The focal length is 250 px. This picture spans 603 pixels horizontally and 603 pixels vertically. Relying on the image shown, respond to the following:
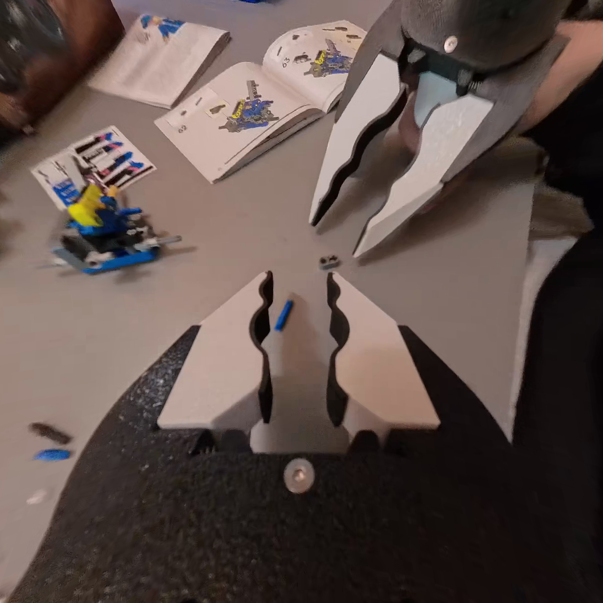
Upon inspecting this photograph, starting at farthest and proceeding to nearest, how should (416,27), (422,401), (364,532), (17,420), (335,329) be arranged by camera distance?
(17,420) → (416,27) → (335,329) → (422,401) → (364,532)

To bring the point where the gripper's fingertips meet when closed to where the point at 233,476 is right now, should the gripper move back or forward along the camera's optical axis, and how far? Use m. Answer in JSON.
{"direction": "back", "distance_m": 0.103}

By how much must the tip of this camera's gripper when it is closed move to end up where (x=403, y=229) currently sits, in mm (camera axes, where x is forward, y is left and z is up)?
(49, -81, 43)

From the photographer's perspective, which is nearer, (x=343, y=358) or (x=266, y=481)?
(x=266, y=481)

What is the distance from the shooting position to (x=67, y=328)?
17.8 cm

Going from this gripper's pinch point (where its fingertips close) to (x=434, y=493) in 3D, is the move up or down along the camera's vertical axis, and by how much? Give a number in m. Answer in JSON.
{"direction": "down", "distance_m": 0.050}

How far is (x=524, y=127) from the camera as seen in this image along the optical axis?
0.554 feet

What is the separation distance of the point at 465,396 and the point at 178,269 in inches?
7.59

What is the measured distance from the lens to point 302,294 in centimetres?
18.4

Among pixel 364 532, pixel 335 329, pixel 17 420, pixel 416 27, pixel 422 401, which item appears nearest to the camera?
pixel 364 532

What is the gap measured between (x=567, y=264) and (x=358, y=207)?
16.6 cm

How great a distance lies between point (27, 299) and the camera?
18.6cm

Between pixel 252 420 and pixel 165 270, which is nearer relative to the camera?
pixel 252 420

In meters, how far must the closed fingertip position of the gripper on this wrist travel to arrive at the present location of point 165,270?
0.11

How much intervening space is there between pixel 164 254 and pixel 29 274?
102mm

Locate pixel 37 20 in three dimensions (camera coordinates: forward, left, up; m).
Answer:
(0.228, 0.238, 0.253)

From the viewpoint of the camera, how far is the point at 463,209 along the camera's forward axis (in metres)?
0.21

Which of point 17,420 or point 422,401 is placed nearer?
point 422,401

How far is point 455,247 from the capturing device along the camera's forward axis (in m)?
0.20

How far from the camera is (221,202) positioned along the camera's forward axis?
0.703ft

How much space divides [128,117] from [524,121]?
0.34 meters

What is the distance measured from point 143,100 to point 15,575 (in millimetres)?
371

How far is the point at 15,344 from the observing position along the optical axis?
0.572 ft

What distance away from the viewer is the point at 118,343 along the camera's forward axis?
0.570ft

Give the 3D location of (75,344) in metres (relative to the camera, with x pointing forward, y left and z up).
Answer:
(0.174, 0.155, -0.029)

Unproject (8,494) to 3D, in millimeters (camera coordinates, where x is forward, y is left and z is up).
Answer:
(144, 166, -110)

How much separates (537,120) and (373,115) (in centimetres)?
11.2
